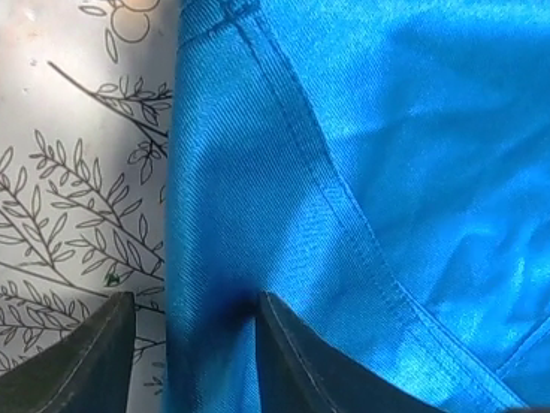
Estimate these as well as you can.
fingertips to the blue cloth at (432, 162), forward component along the tool axis only?
1: 0.036 m
2: 0.020 m
1
how far is the blue cloth off the gripper centerline, left or right?
1: right 0.067 m
2: left 0.067 m
1
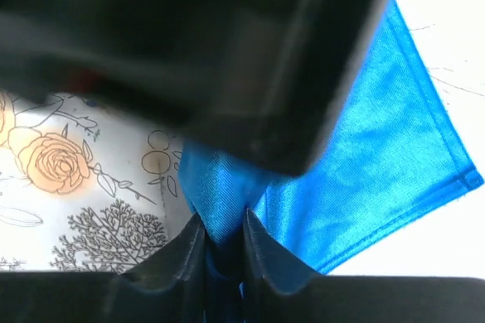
fingertips to the blue cloth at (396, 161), forward component along the tool axis only?
1: 0.009 m
2: 0.055 m
3: 0.016 m
4: 0.030 m
4
how far is the blue cloth off the gripper centerline, left or right?
1: left 0.086 m
2: right 0.086 m
2
